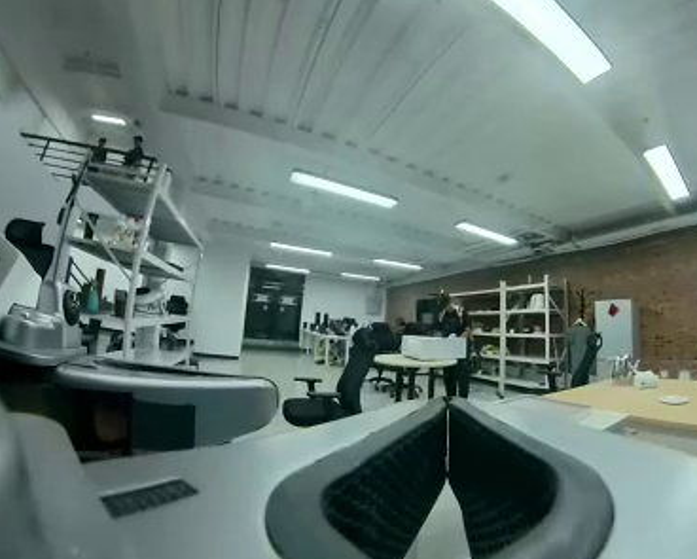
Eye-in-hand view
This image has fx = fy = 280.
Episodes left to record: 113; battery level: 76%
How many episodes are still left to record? 113 episodes
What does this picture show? It shows a wide-angle view of a large indoor workspace with shelves, tables, office chairs and bright ceiling lights, with dark gripper-like fingers in the foreground.
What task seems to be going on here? No clear task is under way; the gripper appears to be empty.
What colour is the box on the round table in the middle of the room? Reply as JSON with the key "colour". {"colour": "white"}
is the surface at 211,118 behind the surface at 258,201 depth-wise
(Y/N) N
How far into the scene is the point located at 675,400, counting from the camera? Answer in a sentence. As far as I can tell, the point located at 675,400 is 0.72 m from the camera.
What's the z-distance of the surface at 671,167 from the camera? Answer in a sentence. The surface at 671,167 is at a depth of 1.26 m.
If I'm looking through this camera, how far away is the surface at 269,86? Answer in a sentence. The picture puts the surface at 269,86 at a depth of 2.11 m.
